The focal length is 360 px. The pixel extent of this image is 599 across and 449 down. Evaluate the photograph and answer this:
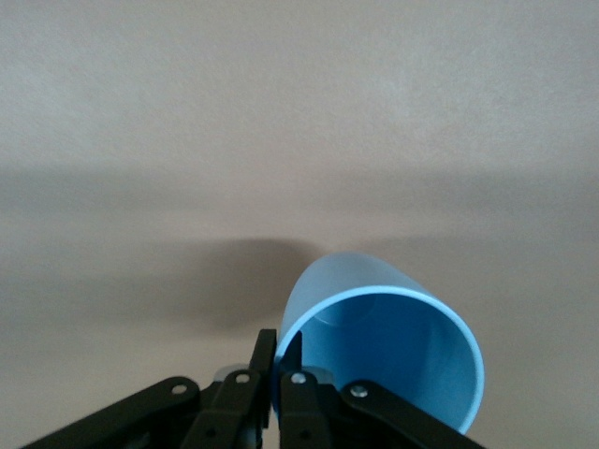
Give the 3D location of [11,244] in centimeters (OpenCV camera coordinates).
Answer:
(-20.5, 1.1, 25.4)

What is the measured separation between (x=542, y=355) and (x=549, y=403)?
5.4 cm

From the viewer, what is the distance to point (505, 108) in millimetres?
263

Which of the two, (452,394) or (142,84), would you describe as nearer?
(452,394)

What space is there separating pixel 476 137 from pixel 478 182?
34mm

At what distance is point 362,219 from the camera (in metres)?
0.274

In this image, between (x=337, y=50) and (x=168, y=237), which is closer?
(x=337, y=50)

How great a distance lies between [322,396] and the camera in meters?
0.115

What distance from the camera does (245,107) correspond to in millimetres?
246

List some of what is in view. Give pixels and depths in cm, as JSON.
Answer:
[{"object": "blue cup", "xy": [384, 351], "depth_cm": 20.4}]

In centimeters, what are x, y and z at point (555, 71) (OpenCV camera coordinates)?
(18.3, -11.3, 26.0)

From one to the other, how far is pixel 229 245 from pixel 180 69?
0.124 m

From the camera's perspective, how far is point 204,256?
26.9 centimetres

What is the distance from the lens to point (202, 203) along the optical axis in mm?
259

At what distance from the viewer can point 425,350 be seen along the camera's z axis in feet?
0.575

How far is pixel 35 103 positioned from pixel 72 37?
0.160 feet

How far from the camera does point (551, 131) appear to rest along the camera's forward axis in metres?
0.270

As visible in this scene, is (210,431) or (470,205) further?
(470,205)
